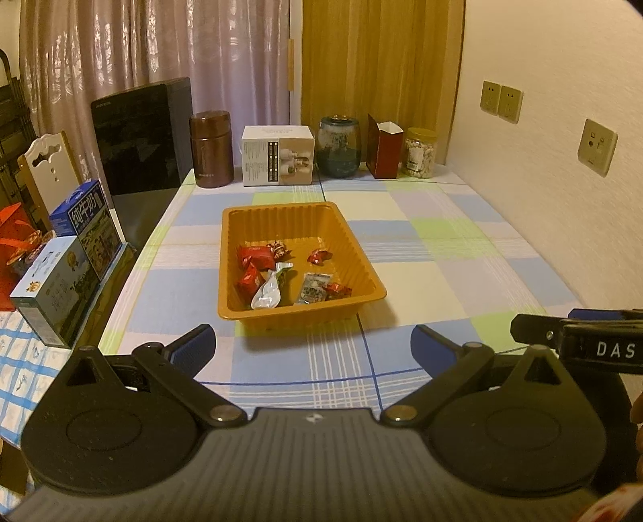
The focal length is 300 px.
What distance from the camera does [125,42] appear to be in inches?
43.18

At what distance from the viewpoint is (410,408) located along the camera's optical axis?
0.06 metres

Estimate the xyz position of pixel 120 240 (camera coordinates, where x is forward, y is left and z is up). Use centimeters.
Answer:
(98.3, 73.5, 5.3)

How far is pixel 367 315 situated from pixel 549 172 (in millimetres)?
524

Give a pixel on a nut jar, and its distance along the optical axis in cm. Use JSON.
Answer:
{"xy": [420, 153], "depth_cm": 79.6}

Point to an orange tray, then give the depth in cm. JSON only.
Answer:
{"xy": [281, 213], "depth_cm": 55.4}

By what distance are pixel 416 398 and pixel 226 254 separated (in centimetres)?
39.4

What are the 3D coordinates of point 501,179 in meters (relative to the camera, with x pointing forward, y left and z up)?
(0.669, -0.505, 0.200)

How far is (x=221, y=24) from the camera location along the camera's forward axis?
120.2 centimetres

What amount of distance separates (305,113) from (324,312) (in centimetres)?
64.6

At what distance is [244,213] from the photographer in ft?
1.76

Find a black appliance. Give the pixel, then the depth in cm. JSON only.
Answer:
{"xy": [141, 137], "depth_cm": 83.2}

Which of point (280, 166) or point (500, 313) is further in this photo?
point (280, 166)

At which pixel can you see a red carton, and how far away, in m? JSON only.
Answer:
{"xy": [384, 151], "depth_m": 0.767}

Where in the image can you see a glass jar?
[338,147]

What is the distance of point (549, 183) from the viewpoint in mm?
497

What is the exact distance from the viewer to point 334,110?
0.81m

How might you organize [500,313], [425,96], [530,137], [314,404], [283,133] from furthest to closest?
[425,96] → [283,133] → [530,137] → [500,313] → [314,404]

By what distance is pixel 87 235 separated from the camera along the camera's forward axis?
2.473ft

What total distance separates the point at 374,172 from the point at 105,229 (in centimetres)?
91.4

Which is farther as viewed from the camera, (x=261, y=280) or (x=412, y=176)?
(x=412, y=176)

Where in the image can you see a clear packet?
(316, 287)

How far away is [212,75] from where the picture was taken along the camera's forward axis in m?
1.38
